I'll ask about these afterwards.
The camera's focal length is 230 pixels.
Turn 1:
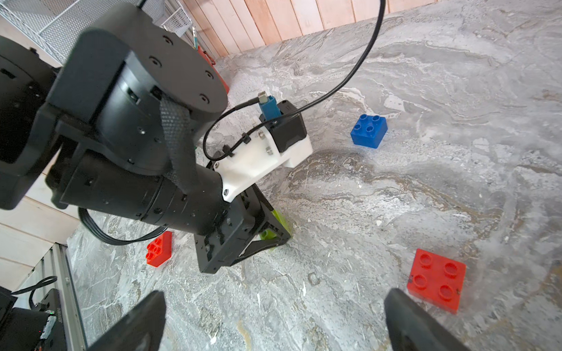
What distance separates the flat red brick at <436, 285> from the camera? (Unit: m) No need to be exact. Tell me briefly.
Close to 0.18 meters.
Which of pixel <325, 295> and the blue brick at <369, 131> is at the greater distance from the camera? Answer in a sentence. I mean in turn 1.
I'd go with the blue brick at <369, 131>.
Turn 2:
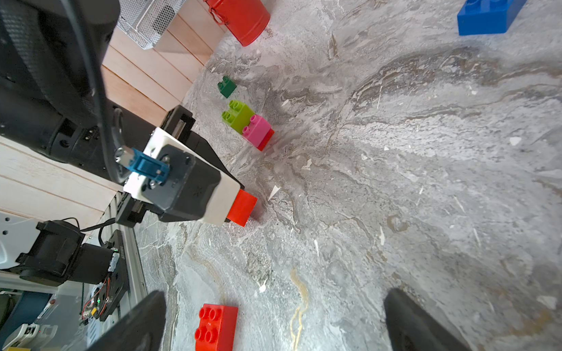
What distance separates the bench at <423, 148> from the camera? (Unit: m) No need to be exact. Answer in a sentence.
The depth is 0.18 meters.
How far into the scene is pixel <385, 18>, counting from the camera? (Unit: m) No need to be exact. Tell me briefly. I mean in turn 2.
Approximately 0.27 meters.
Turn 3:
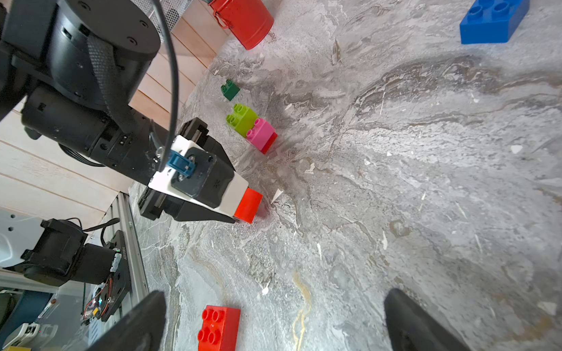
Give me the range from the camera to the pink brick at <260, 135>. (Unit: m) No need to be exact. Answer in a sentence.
It's 0.29 meters away.
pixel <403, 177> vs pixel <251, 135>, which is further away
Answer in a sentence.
The more distant is pixel <251, 135>.
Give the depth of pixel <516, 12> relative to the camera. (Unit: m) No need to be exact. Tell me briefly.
0.17 meters, roughly.
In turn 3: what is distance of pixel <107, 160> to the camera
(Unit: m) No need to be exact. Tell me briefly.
Around 0.20 meters.
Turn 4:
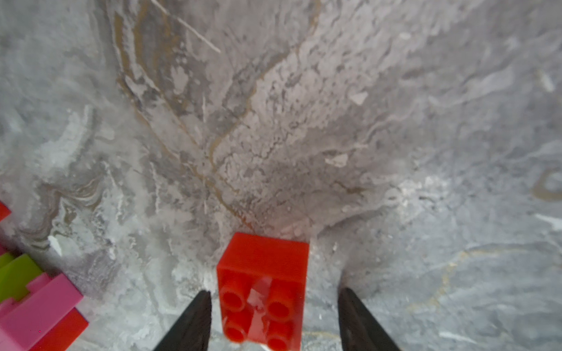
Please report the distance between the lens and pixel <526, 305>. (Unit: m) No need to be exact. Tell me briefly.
Close to 0.09 meters.
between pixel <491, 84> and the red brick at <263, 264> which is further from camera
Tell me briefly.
The red brick at <263, 264>.
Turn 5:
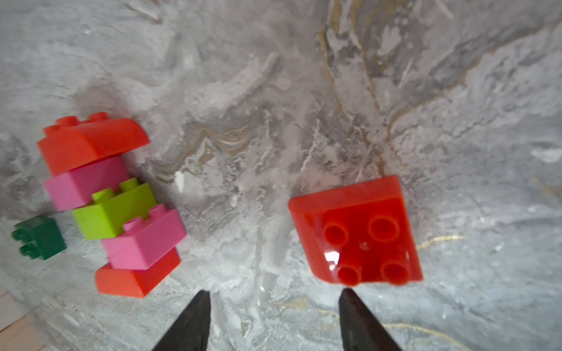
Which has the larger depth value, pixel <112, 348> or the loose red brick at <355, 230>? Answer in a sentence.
The farther one is pixel <112, 348>.
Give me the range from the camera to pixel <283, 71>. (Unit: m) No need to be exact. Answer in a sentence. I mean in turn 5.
The depth is 0.09 meters.
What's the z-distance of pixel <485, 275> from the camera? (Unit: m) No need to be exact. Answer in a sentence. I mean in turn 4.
The camera is 0.08 meters from pixel <485, 275>.
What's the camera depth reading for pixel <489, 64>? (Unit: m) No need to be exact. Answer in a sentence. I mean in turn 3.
The camera is 0.19 meters from pixel <489, 64>.
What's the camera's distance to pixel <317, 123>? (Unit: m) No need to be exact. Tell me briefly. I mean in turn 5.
Somewhere near 0.10 meters.
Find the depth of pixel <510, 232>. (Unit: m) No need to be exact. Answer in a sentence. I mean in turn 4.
I'd say 0.08 meters.
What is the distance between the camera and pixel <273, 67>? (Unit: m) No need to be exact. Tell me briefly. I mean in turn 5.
Depth: 0.10 meters.
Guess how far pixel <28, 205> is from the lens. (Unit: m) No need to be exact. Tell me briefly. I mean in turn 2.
Estimated at 0.59 meters.
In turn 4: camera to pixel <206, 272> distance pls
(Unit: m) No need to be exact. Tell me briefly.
About 0.11 meters from the camera.
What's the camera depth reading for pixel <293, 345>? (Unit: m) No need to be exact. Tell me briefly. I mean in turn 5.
About 0.15 meters.
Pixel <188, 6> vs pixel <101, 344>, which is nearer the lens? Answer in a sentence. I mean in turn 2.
I'd say pixel <101, 344>.
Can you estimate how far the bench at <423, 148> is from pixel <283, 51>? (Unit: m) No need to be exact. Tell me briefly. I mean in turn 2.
Straight line: 0.31 meters.
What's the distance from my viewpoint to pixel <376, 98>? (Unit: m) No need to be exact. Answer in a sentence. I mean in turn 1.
The camera is 0.34 meters from pixel <376, 98>.
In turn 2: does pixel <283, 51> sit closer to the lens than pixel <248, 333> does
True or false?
False.
